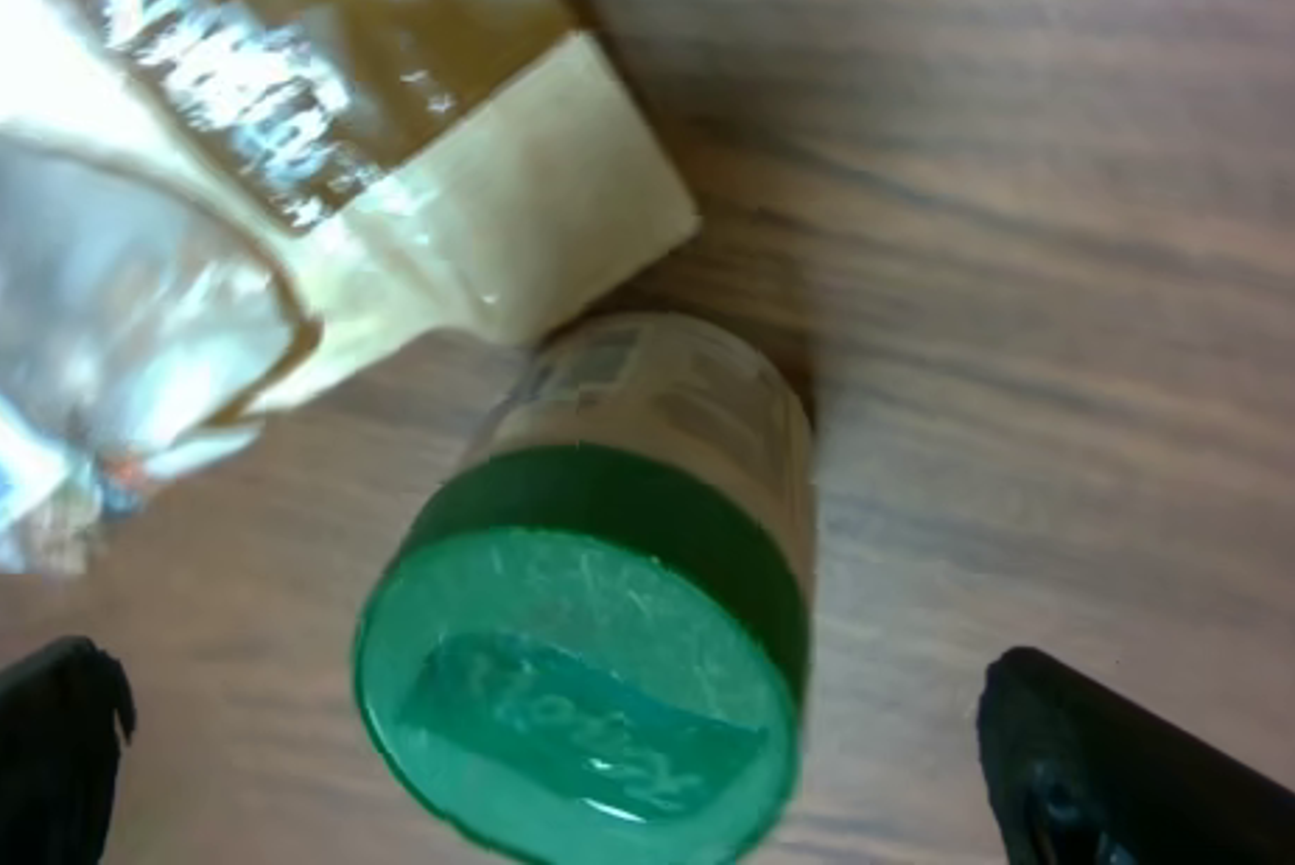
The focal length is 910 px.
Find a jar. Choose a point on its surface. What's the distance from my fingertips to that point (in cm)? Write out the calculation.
Where the fingertips would meet: at (569, 691), depth ≈ 9.5 cm
Jar: at (594, 614), depth ≈ 11.7 cm
Forward = object depth - fingertip depth = 11.7 - 9.5 = 2.2 cm
Right of the fingertips ≈ 0.3 cm
Down from the fingertips ≈ -0.2 cm
Straight-line distance = √(forward² + right² + down²) = √(2.2² + 0.3² + (-0.2)²) = 2.2 cm
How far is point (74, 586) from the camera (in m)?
0.269
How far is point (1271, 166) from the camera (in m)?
0.153
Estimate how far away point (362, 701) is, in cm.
13.4
